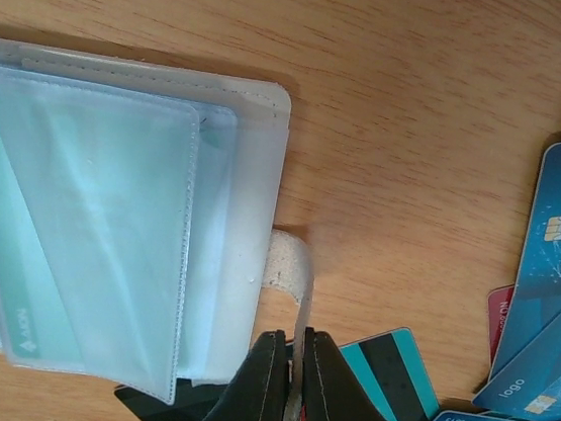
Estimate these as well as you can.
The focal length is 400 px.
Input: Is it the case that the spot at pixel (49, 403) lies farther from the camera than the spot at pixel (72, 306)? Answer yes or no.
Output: yes
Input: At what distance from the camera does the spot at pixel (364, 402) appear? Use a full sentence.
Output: From where the picture was taken, the spot at pixel (364, 402) is about 6.1 cm away.
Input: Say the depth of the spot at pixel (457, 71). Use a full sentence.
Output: The range from the camera to the spot at pixel (457, 71) is 9.1 cm.
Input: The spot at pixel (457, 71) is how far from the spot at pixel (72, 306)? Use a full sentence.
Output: The actual distance between the spot at pixel (72, 306) and the spot at pixel (457, 71) is close to 11.8 cm.
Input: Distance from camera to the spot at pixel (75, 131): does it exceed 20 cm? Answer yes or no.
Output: no
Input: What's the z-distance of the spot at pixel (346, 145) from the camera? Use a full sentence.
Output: The spot at pixel (346, 145) has a depth from the camera of 10.1 cm.
